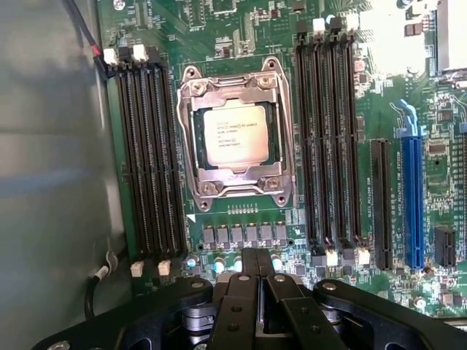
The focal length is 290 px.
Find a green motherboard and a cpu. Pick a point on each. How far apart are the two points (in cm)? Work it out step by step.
Green motherboard: at (248, 33), depth ≈ 19.4 cm
Cpu: at (235, 133), depth ≈ 19.5 cm
Offset across the image ≈ 6.9 cm
Depth offset = 19.5 - 19.4 = 0.1 cm
Distance = √(offset across the image² + depth offset²) = √(6.9² + 0.1²) = 6.9 cm
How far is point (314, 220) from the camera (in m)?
0.200
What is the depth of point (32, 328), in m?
0.135
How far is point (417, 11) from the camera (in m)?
0.183
